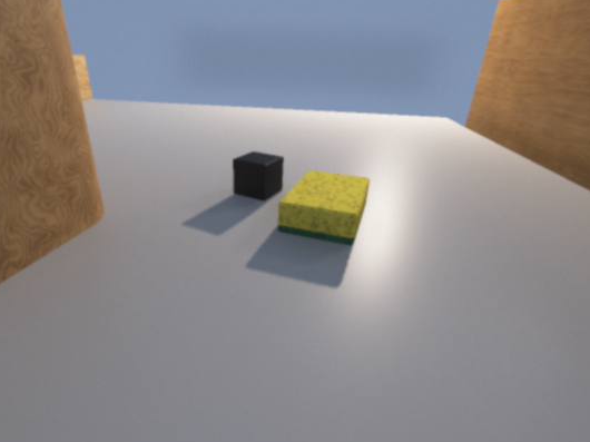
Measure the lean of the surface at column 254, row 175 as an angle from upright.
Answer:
0°
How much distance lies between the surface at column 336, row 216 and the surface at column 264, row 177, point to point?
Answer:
11.0 centimetres
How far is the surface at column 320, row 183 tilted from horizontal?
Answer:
0°
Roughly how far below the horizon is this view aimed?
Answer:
25°
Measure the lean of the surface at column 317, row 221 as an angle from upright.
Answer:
0°
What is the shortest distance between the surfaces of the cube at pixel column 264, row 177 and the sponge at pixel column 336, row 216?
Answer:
2.9 centimetres
